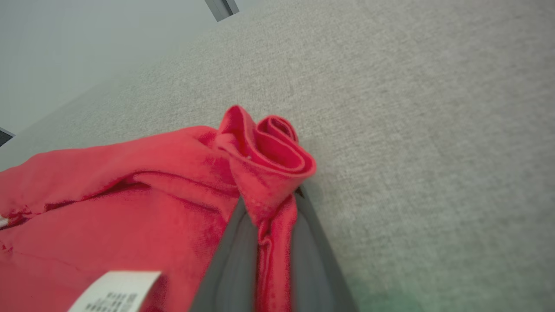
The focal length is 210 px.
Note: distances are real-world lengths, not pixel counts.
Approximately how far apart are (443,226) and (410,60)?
85mm

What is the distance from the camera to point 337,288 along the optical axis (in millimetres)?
53

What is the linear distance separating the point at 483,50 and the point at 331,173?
0.318 ft

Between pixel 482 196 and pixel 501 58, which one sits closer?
pixel 482 196

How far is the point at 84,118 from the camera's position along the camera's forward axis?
0.231 meters

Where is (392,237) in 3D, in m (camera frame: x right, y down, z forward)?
(0.040, 0.029, 0.073)

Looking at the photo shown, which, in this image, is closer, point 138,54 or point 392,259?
point 392,259

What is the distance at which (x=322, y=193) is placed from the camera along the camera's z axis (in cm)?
8.8

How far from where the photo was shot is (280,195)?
2.86 inches

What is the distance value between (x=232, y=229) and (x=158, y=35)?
66.1cm

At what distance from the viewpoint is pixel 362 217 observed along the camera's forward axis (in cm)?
7.9

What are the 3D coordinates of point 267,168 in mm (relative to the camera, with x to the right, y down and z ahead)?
(-3, 5, 71)

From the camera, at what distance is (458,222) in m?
0.068

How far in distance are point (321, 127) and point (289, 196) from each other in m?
0.044

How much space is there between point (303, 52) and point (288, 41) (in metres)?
0.023

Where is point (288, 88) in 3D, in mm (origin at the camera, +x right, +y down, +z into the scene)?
(7, -40, 129)

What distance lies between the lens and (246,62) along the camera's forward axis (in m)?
0.164

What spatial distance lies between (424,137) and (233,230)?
83mm

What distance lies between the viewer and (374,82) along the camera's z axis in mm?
109

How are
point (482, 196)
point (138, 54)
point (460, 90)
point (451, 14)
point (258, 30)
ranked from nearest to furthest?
1. point (482, 196)
2. point (460, 90)
3. point (451, 14)
4. point (258, 30)
5. point (138, 54)

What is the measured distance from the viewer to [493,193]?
0.224ft

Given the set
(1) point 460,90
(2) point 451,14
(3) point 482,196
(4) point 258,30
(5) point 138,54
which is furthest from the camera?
(5) point 138,54

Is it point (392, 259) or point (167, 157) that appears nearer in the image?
point (392, 259)
